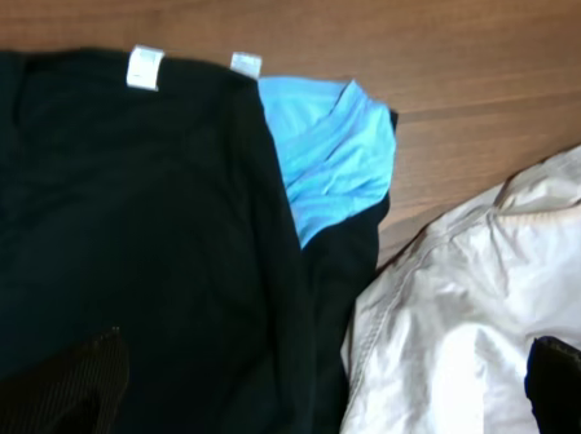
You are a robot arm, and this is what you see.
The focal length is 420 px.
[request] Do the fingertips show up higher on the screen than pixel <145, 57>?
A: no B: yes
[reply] A
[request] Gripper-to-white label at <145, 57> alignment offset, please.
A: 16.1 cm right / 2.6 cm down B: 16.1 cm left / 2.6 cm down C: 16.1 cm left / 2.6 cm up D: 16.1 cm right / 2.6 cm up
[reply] C
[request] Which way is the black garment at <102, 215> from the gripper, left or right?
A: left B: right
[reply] A
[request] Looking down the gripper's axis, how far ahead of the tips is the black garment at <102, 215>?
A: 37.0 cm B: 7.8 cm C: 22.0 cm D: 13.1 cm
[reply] C
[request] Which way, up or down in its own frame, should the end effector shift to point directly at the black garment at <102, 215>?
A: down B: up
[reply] A
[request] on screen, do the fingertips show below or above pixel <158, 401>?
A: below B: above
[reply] B
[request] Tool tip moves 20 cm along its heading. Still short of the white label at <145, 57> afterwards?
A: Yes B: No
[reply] A
